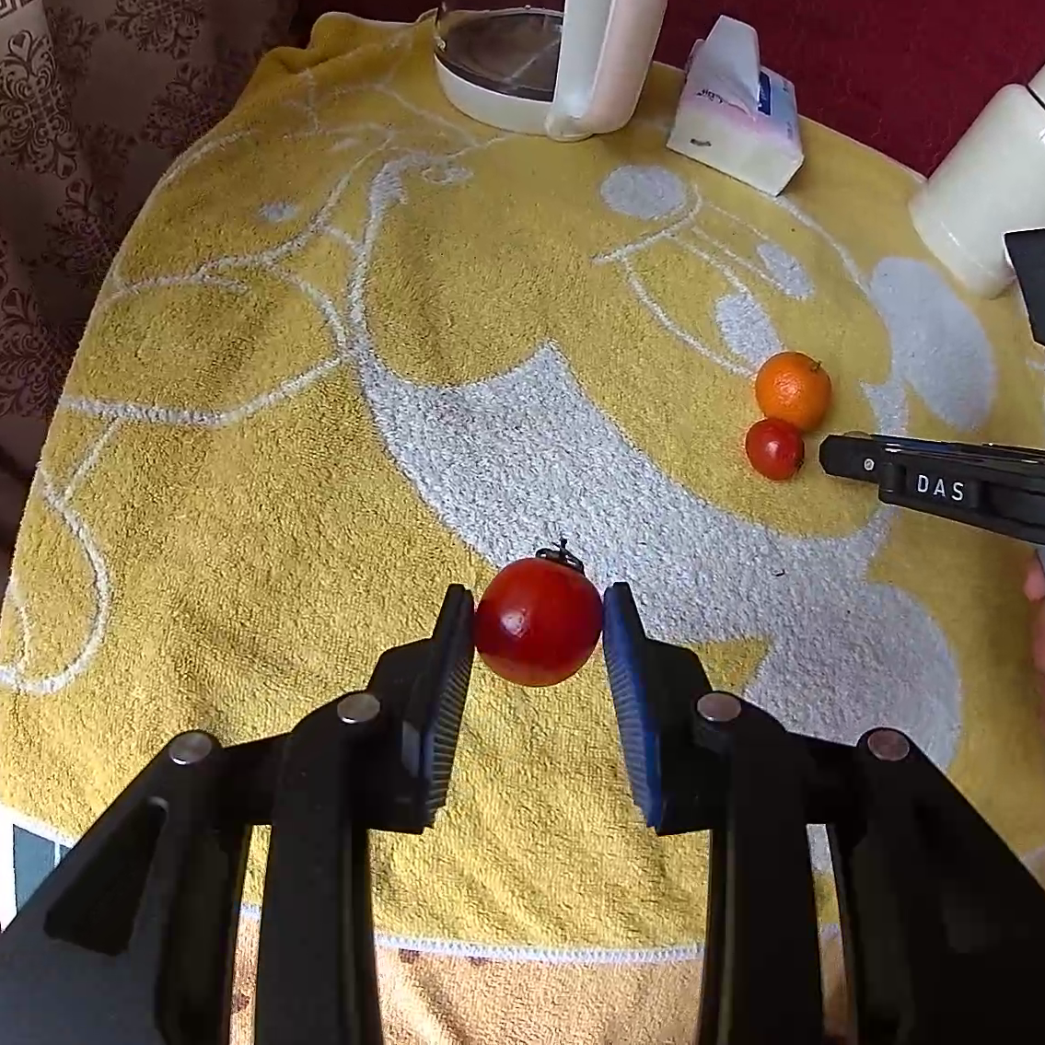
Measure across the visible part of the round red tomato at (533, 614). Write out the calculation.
Actual span ~ 2.9 cm
Opposite edges: (505, 567), (570, 677)
Span in the image = sqrt((570 - 505)**2 + (677 - 567)**2) = 128 px
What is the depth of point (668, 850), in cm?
18.0
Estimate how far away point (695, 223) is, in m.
0.320
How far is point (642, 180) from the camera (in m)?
0.332
